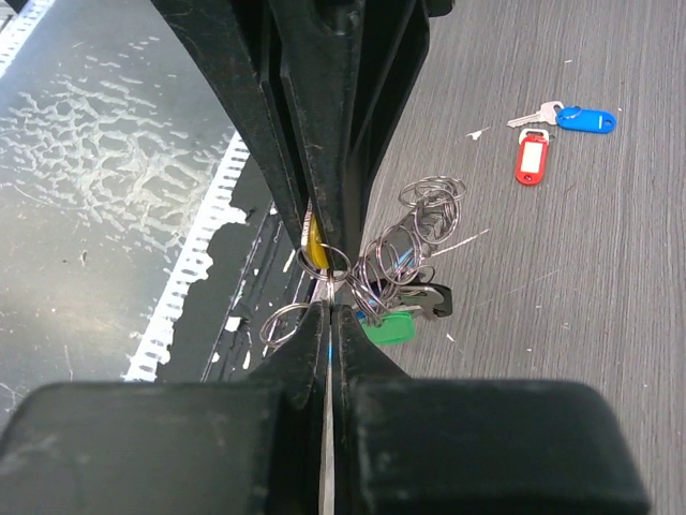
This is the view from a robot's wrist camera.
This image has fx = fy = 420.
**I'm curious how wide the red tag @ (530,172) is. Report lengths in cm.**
2.2 cm

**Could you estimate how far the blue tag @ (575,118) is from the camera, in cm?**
37.3 cm

